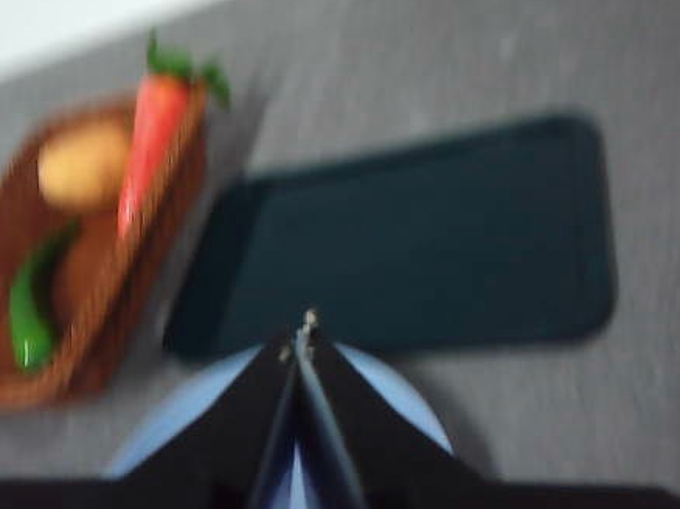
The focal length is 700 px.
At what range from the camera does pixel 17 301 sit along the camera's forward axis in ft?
1.561

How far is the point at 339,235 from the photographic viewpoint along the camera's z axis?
1.441 ft

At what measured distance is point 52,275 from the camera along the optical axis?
530mm

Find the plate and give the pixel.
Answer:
(401, 407)

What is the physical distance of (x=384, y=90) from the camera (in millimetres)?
520

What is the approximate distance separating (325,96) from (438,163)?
14.6 cm

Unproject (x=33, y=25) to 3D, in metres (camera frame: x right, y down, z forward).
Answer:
(-0.375, -0.280, 0.825)

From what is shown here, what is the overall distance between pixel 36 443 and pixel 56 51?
578 millimetres

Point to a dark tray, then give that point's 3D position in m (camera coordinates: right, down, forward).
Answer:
[410,236], at (0.041, -0.011, 0.413)

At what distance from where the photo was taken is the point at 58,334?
47.4cm

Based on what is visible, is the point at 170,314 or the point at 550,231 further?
the point at 170,314

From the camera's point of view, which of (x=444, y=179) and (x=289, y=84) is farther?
(x=289, y=84)

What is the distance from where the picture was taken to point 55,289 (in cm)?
52.1

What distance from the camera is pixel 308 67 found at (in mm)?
588

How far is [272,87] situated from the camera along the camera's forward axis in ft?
1.944

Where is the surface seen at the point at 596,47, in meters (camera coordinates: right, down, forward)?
(0.163, -0.133, 0.451)

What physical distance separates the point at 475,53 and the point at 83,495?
488mm

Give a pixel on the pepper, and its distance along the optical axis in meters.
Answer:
[34,301], 0.480 meters

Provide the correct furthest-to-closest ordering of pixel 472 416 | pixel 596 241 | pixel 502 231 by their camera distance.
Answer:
pixel 502 231, pixel 596 241, pixel 472 416

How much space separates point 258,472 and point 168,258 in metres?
0.434
